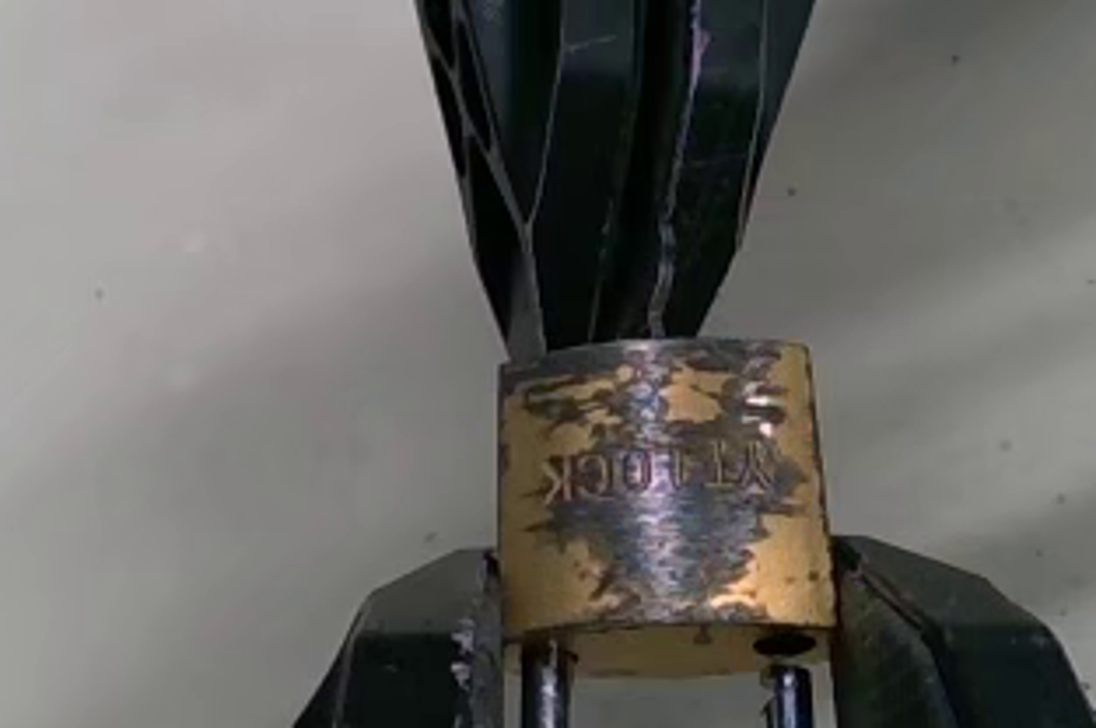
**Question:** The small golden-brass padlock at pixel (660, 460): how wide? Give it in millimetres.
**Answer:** roughly 23 mm

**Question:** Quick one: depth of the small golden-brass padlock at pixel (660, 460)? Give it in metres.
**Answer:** roughly 0.095 m

